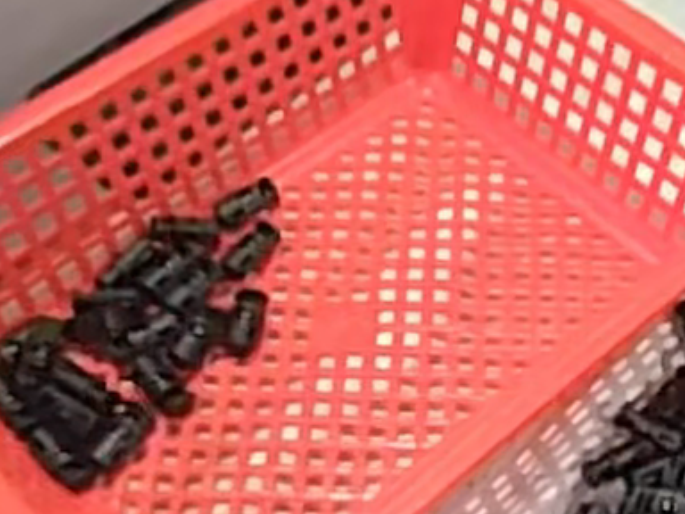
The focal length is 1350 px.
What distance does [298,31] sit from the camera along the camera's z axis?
0.557 m

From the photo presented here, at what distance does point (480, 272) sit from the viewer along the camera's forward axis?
1.779 feet

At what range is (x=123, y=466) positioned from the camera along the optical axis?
19.70 inches

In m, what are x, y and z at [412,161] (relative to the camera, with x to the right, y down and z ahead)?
(0.030, -0.041, 0.583)

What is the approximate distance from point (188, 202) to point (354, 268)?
73 mm

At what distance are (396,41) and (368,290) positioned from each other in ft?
0.401

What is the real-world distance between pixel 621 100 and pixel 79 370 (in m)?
0.234

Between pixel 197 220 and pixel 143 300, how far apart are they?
4.5 centimetres

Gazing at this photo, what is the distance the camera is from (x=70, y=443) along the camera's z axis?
0.497m

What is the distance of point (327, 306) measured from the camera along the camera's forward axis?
21.19 inches

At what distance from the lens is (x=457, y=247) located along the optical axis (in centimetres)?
55.0

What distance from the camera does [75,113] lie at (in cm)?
51.3

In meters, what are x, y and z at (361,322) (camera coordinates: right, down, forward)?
(0.008, 0.026, 0.533)

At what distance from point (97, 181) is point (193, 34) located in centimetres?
6.7

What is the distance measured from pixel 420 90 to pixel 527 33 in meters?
0.062

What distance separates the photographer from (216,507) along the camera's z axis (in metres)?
0.489

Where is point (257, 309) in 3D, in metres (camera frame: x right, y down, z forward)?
(-0.032, 0.021, 0.530)

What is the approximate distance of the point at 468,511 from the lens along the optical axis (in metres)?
0.482

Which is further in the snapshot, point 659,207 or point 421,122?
point 421,122
